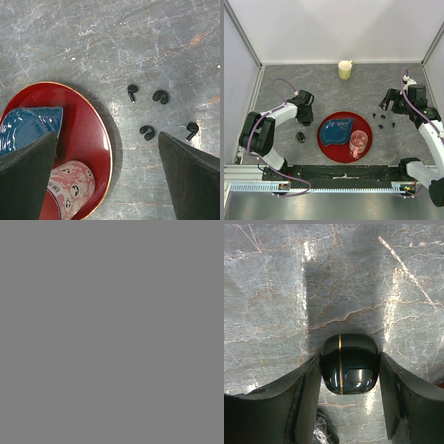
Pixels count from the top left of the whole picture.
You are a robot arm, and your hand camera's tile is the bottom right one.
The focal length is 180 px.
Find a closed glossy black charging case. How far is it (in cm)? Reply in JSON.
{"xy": [352, 355], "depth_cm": 12.5}
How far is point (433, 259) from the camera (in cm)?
11.7
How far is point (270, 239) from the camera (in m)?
0.11
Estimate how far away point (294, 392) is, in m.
0.08
